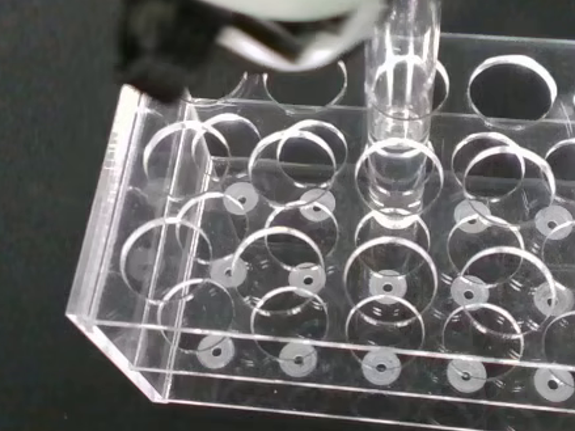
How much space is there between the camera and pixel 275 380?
0.22 m

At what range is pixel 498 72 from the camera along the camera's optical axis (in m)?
0.27

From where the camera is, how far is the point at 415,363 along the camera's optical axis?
0.733 feet

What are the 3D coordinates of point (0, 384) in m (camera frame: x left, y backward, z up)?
(0.083, -0.234, -0.049)

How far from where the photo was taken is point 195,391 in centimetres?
22.7

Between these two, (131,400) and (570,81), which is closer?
(570,81)

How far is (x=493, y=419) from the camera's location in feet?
0.71

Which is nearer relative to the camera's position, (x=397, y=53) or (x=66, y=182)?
(x=397, y=53)

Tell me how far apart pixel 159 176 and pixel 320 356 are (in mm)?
73

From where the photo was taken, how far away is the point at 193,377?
0.23 meters

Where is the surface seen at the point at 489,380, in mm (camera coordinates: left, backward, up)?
(-56, -220, -46)

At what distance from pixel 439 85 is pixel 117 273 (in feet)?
0.28

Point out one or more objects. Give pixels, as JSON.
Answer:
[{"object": "clear test tube", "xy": [405, 81]}, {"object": "clear rack", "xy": [421, 291]}]

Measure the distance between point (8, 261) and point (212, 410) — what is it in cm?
8.1

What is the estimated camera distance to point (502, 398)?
0.22 meters

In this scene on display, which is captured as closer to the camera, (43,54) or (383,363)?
(383,363)

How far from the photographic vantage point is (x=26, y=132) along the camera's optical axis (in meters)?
0.27
